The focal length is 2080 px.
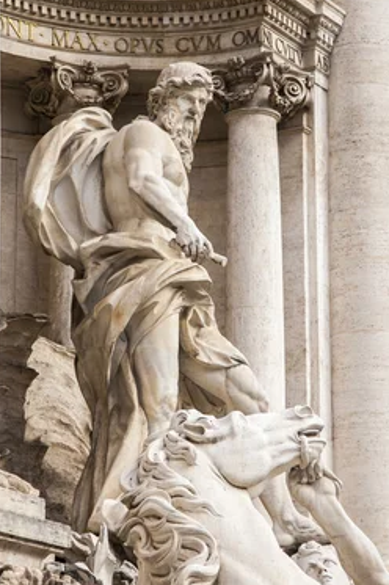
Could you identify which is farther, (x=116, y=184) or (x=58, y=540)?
(x=116, y=184)

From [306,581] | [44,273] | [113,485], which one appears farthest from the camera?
[44,273]

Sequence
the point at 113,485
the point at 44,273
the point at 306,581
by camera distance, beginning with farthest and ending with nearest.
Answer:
the point at 44,273 → the point at 113,485 → the point at 306,581

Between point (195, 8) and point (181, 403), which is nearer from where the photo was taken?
point (181, 403)

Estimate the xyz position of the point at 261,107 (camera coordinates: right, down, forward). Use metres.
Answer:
(0.57, -1.59, 17.87)

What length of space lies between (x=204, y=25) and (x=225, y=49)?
269 millimetres

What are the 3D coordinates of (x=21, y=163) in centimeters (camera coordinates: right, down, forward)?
(-148, -110, 1775)

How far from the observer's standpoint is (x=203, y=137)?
18.8 m

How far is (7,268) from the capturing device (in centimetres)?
1750

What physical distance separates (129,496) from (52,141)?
16.1 feet

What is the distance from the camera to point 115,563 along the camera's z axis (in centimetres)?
1172

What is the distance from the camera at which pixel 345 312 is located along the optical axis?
18.1m

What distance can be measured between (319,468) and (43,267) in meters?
6.67

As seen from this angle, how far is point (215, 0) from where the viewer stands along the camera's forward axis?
58.9 ft

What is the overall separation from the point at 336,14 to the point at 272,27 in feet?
2.75

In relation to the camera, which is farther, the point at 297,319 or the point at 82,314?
the point at 297,319

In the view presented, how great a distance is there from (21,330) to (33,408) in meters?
0.65

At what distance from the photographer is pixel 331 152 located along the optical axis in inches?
728

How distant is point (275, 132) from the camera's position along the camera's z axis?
18.1 meters

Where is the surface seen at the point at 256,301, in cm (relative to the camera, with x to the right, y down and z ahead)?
(52, 8, 1739)

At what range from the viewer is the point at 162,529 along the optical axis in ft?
34.0

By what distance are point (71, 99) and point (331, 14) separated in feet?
8.70

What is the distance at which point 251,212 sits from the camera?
1757cm
